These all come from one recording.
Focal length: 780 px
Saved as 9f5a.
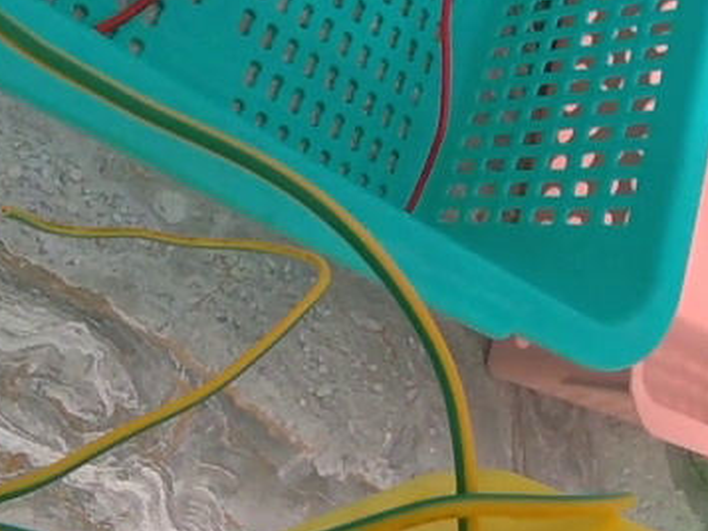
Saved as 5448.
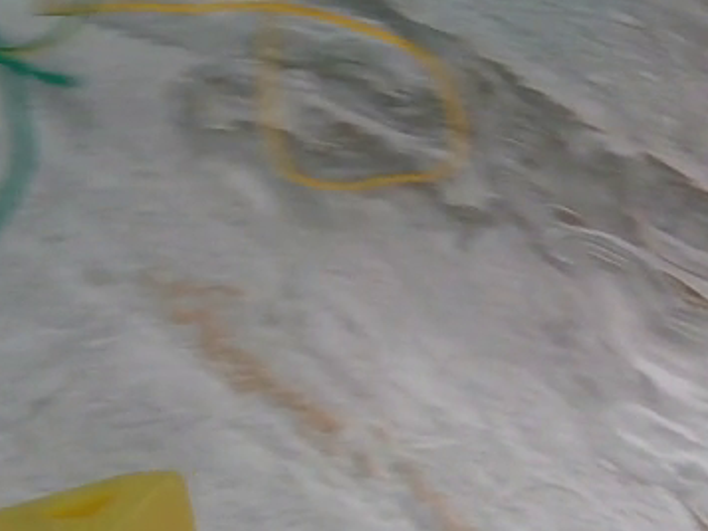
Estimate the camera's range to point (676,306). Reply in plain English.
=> In camera coordinates, point (676,306) has a depth of 10.3in.
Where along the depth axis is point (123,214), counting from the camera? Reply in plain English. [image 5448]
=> The camera depth at point (123,214) is 8.9in.
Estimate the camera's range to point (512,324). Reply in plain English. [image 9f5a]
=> From the lens, point (512,324) is about 7.4in away.
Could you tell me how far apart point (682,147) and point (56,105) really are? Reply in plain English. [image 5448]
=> The direct distance between point (682,147) and point (56,105) works out to 8.3in.
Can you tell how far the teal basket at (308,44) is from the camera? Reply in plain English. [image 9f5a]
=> The teal basket at (308,44) sits 10.9in from the camera.
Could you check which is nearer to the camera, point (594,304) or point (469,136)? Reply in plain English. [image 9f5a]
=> Weighing point (594,304) against point (469,136) for camera distance, the nearer is point (594,304).
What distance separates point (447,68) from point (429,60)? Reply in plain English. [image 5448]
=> The distance separating point (447,68) and point (429,60) is roughly 0.3in.
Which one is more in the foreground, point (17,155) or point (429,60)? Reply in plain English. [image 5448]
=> Between point (17,155) and point (429,60), the lens is nearest to point (17,155).
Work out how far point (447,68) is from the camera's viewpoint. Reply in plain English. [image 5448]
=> In camera coordinates, point (447,68) has a depth of 10.2in.
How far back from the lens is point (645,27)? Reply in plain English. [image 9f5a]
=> Point (645,27) appears at a camera distance of 10.3in.
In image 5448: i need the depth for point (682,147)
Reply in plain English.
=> The camera is separated from point (682,147) by 10.8in.
